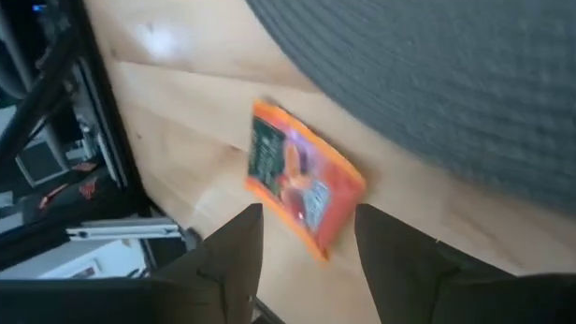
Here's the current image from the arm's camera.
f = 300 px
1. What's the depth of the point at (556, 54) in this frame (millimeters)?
73 millimeters
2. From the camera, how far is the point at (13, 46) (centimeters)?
57.0 centimeters
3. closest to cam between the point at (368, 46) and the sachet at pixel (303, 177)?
the point at (368, 46)
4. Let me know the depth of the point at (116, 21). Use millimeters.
288 millimeters
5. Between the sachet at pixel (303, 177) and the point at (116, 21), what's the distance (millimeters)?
260 millimeters
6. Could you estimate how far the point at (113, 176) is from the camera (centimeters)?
46.5 centimeters
